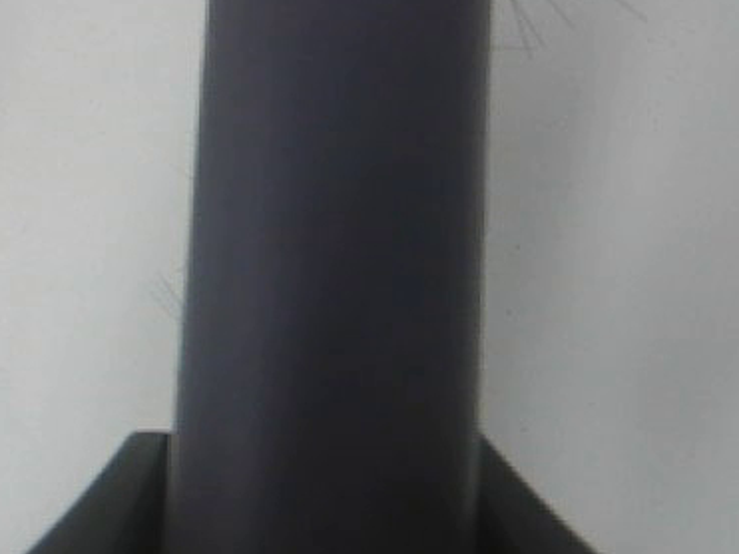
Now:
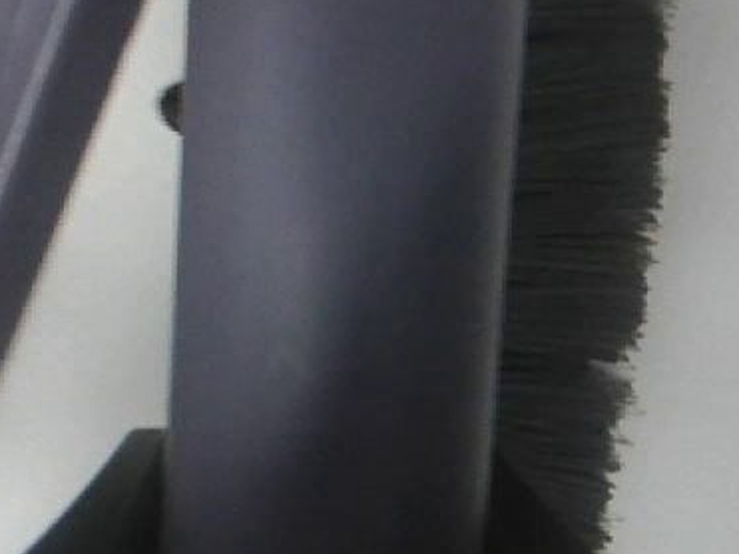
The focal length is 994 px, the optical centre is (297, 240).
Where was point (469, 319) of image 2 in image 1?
moved
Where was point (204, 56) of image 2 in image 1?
moved
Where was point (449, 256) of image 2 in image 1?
moved
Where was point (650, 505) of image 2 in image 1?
out of view
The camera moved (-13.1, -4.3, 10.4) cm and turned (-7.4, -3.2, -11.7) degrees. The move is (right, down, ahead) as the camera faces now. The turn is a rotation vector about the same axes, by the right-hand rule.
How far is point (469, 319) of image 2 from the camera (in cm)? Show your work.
In image 1: it moved, so can't triangulate
Depth ≈ 8.5 cm
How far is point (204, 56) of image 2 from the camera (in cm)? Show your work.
In image 1: it moved, so can't triangulate
Depth ≈ 8.8 cm
